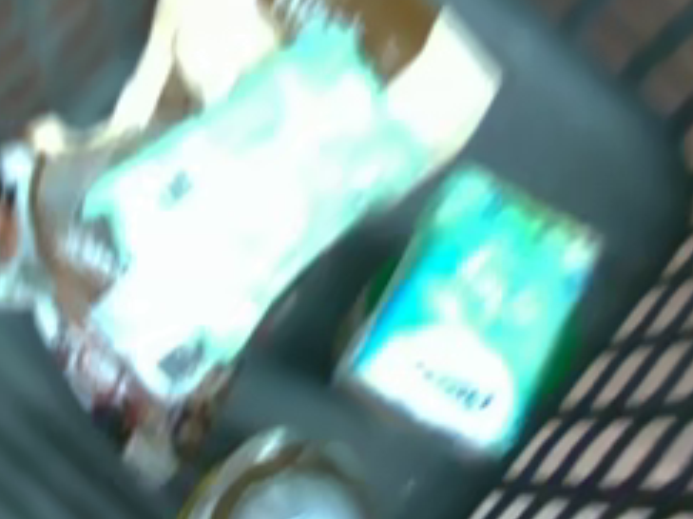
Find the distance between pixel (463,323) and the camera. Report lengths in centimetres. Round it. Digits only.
28
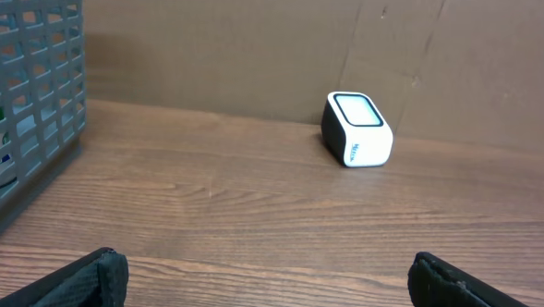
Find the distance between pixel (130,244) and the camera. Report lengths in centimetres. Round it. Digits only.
30
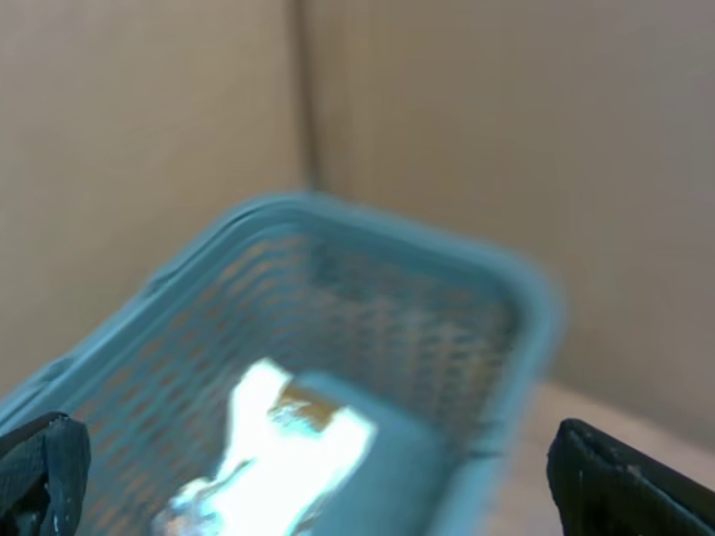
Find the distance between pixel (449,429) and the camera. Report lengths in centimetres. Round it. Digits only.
54
